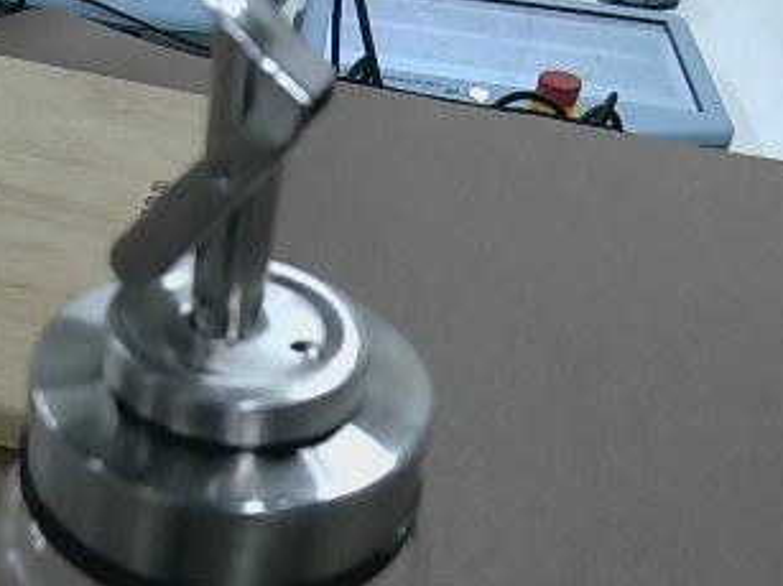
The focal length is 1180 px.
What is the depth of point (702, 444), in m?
0.41
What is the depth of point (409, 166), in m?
0.55
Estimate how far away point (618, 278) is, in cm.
49.0
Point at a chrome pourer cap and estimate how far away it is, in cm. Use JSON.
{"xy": [225, 426], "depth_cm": 13.2}
